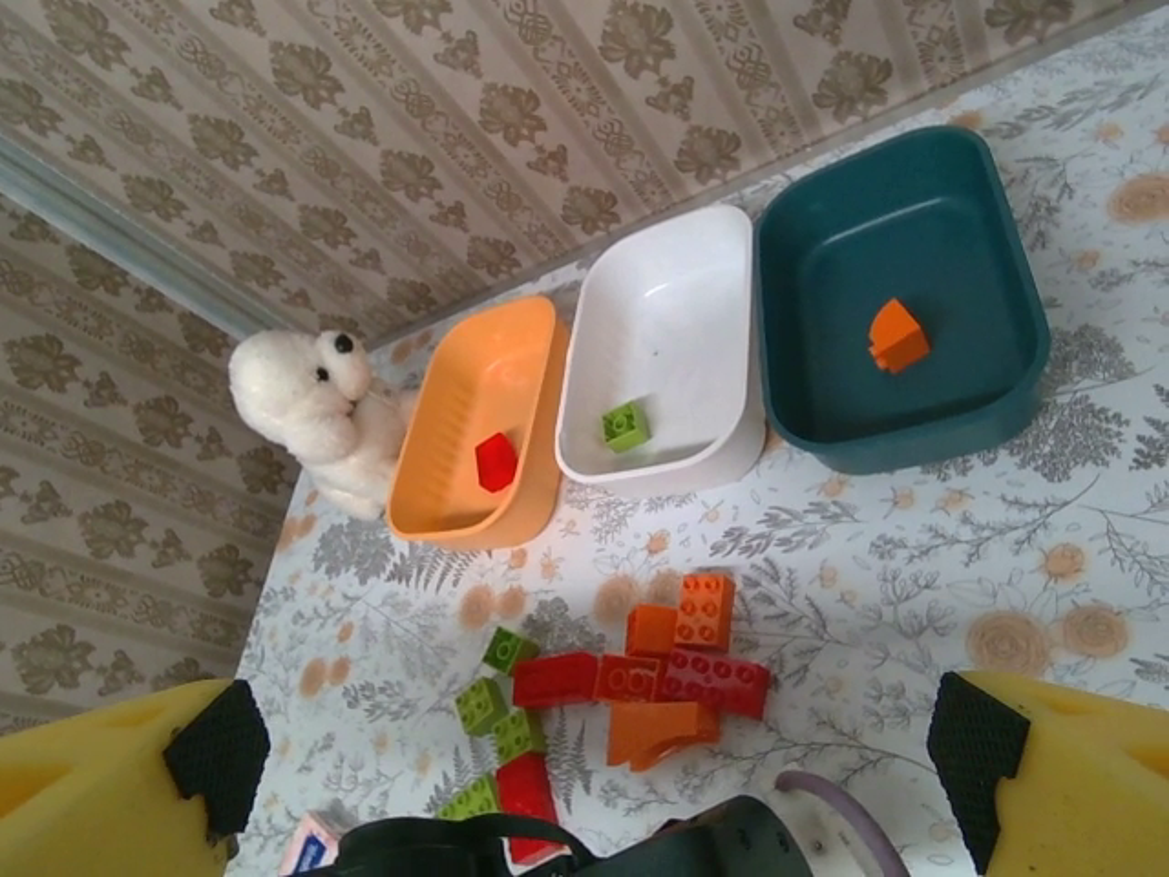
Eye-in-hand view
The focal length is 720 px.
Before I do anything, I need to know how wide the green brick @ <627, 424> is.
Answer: 3.9 centimeters
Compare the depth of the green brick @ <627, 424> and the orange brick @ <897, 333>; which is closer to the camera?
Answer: the orange brick
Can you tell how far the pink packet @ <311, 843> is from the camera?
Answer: 56.8 centimeters
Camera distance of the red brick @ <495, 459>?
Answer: 65.8 centimeters
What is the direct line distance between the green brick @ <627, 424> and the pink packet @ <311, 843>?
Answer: 42.3 centimeters
